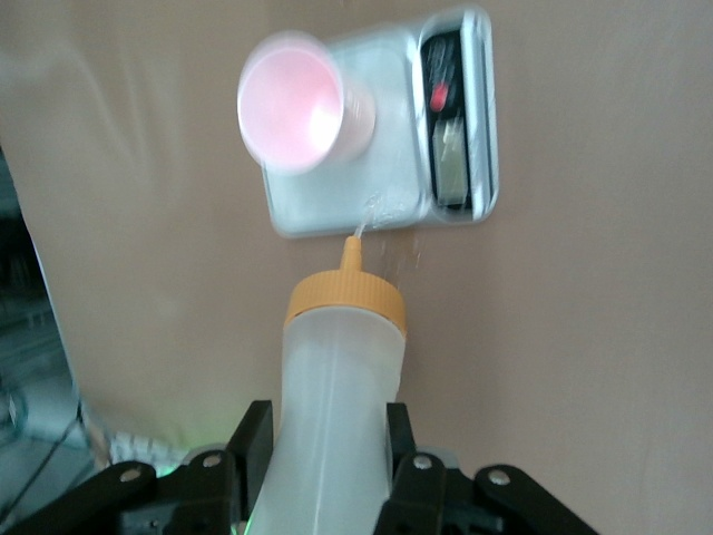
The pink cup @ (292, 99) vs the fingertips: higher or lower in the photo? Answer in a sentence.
In the photo, the pink cup @ (292, 99) appears higher than the fingertips.
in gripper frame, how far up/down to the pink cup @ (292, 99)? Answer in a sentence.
The gripper should go 6.2 in up.
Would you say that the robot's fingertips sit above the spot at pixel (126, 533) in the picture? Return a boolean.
True.
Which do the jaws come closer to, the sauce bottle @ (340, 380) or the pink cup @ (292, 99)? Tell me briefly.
The sauce bottle.
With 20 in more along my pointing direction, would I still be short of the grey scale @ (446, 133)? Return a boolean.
False
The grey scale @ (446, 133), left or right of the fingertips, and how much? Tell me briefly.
Close to 3.1 in to the right.
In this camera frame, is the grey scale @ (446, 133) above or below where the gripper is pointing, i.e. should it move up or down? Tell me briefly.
Up, as the camera sees it.
